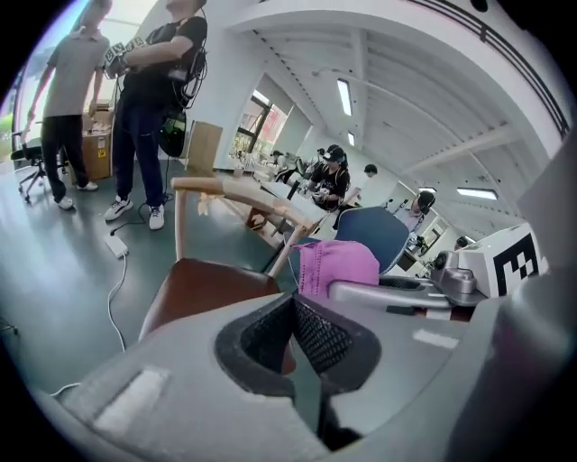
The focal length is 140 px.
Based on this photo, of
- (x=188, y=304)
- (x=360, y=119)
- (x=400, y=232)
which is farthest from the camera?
(x=360, y=119)

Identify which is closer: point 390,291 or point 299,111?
point 390,291

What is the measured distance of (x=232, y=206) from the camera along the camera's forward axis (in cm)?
162.9

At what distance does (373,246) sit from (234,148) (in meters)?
3.55

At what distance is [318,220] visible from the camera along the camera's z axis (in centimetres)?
107.0

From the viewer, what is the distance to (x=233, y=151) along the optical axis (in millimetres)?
2923

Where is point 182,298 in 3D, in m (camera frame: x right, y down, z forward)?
(-0.291, 0.185, 0.283)

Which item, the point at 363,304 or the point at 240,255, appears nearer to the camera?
the point at 363,304

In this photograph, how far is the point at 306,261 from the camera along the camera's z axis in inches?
5.61

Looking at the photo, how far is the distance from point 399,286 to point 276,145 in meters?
4.78

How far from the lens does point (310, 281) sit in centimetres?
13.5

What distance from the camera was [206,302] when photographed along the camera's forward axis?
312 mm

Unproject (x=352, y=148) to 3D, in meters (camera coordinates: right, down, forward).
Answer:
(2.405, -3.171, 4.641)

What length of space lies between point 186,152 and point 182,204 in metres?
2.42

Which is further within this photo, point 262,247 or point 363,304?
point 262,247

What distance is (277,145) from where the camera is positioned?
4.01 meters

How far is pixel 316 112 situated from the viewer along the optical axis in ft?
12.75

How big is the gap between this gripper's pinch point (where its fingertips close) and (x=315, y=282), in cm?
2.7

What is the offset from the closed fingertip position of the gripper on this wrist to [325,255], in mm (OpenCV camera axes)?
(28, -25, 30)

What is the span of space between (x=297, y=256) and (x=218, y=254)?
0.64m

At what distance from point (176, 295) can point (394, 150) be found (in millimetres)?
5261

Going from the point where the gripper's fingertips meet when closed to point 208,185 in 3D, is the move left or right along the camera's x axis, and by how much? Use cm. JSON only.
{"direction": "left", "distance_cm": 21.2}

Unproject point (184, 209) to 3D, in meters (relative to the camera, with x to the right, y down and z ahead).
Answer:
(-0.275, -0.049, 0.296)

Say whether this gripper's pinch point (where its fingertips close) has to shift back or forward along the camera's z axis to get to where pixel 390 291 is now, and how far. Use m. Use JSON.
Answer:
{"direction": "back", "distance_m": 0.022}

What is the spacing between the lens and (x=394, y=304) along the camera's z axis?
7.8 cm

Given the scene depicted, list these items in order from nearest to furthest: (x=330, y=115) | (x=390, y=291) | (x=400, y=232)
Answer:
1. (x=390, y=291)
2. (x=400, y=232)
3. (x=330, y=115)

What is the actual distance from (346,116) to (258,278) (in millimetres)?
4676
